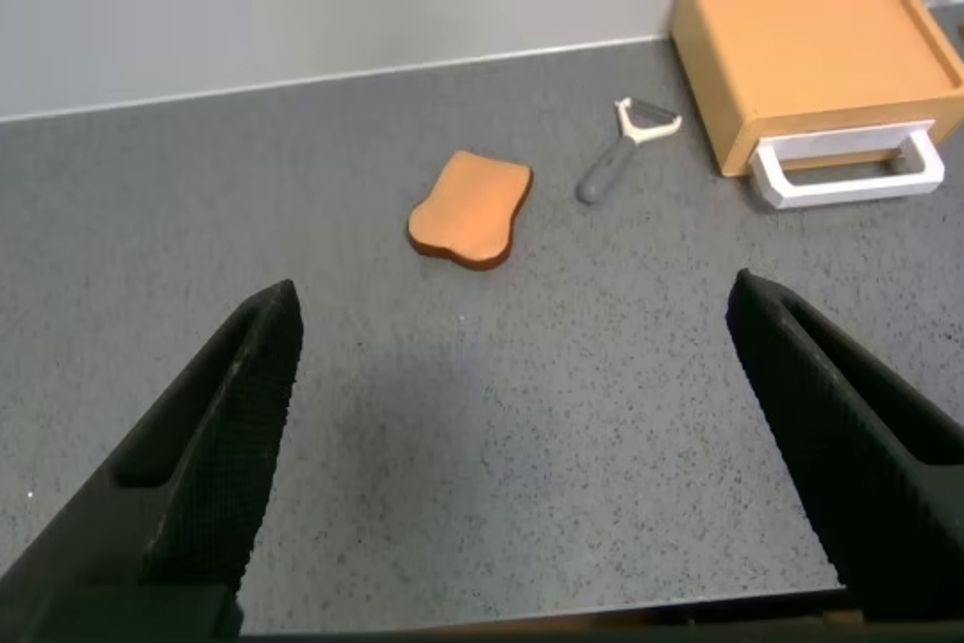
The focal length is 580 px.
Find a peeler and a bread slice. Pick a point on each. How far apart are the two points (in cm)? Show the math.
Peeler: at (625, 147), depth ≈ 55.4 cm
Bread slice: at (470, 208), depth ≈ 52.6 cm
Gap across the image ≈ 16.3 cm
Depth gap = 55.4 - 52.6 = 2.8 cm
Distance = √(gap across the image² + depth gap²) = √(16.3² + 2.8²) = 16.5 cm
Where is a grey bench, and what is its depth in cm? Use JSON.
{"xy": [498, 467], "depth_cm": 44.1}
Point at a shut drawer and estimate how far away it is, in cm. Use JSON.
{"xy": [823, 72], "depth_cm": 49.7}
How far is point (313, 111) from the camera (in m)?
0.627
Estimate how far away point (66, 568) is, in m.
0.062
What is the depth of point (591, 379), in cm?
46.7
